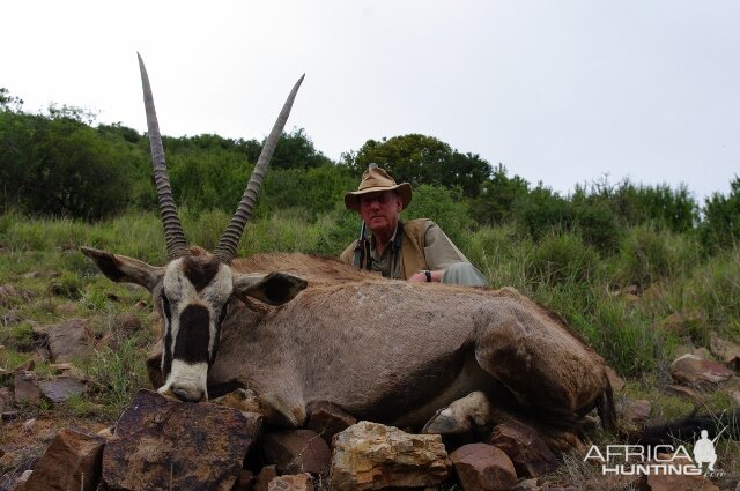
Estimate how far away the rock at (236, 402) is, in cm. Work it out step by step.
Edges: (212, 399), (260, 411)
Actual span ≈ 29.0 cm
Span in pixels = sqrt((260 - 212)^2 + (411 - 399)^2) = 49 px
Focal length ≈ 810 px
Distance = focal length * actual span / span in pixels = 810 * 29.0 / 49 = 479.4 cm
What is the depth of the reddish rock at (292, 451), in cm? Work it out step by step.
Edges: (262, 451), (330, 452)
Actual span ≈ 37.3 cm
Span in pixels = sqrt((330 - 262)^2 + (452 - 451)^2) = 68 px
Distance = focal length * actual span / span in pixels = 810 * 37.3 / 68 = 444.3 cm
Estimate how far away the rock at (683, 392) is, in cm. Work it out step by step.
Edges: (666, 386), (701, 397)
Actual span ≈ 28.3 cm
Span in pixels = sqrt((701 - 666)^2 + (397 - 386)^2) = 37 px
Distance = focal length * actual span / span in pixels = 810 * 28.3 / 37 = 619.5 cm
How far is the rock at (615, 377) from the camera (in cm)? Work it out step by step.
Edges: (607, 365), (617, 391)
Actual span ≈ 22.8 cm
Span in pixels = sqrt((617 - 607)^2 + (391 - 365)^2) = 28 px
Distance = focal length * actual span / span in pixels = 810 * 22.8 / 28 = 659.6 cm
